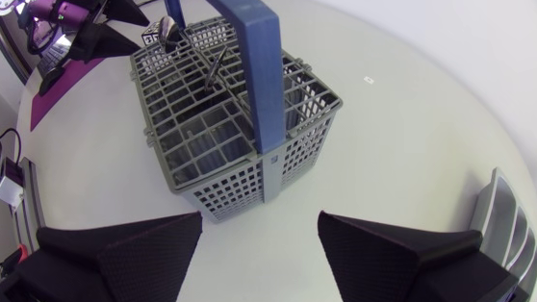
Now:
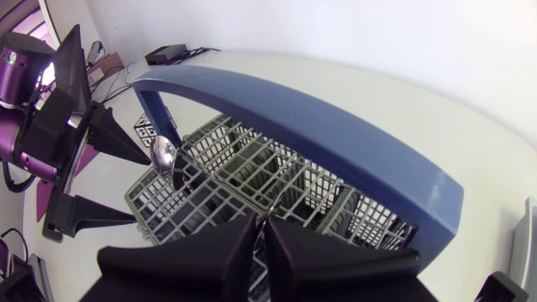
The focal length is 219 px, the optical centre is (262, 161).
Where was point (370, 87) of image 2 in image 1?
[366, 36]
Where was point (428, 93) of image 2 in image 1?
[421, 57]
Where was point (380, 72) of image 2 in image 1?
[380, 28]
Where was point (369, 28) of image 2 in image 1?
out of view
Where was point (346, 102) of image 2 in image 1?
[341, 42]
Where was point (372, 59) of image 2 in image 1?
[375, 15]
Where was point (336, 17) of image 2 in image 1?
out of view
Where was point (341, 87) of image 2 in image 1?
[339, 30]
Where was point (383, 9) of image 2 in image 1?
out of view
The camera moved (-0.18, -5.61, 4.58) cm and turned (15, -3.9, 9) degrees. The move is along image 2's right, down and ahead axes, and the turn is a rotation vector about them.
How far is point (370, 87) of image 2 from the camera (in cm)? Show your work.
In image 1: (366, 36)
Lens distortion: too large to triangulate
Depth ≈ 44.7 cm
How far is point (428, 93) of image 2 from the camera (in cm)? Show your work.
In image 1: (421, 57)
Lens distortion: too large to triangulate
Depth ≈ 40.2 cm
